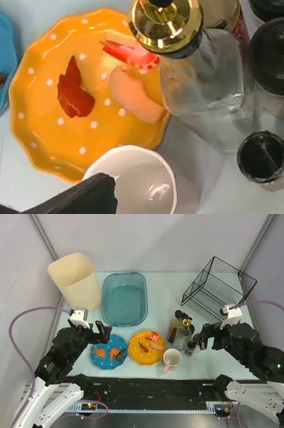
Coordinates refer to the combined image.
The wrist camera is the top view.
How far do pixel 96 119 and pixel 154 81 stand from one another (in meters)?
0.077

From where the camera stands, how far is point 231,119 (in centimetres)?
29.3

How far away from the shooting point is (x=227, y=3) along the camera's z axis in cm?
29.6

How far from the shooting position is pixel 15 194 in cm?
51.2

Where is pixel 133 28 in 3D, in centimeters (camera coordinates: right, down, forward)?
(-0.3, -3.6, 20.5)

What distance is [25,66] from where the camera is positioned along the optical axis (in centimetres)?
52.5

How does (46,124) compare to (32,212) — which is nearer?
(32,212)

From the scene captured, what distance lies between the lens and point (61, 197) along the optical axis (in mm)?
121

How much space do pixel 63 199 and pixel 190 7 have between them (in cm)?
11.3

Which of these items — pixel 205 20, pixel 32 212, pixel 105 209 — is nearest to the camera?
pixel 32 212

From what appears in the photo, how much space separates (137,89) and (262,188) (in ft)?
0.558

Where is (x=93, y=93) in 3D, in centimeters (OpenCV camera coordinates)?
(-5.1, -1.5, 49.9)

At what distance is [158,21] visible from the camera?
0.190 meters

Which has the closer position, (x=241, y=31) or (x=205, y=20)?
(x=205, y=20)

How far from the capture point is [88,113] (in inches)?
19.44

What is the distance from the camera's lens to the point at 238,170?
42.7cm

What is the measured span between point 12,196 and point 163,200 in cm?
19.3
